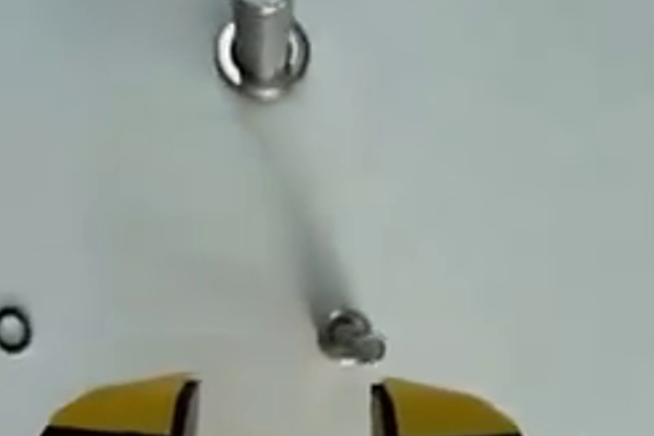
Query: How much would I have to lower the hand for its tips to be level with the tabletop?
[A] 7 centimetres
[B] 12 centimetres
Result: A
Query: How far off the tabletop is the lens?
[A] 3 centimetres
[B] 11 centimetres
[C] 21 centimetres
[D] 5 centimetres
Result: C
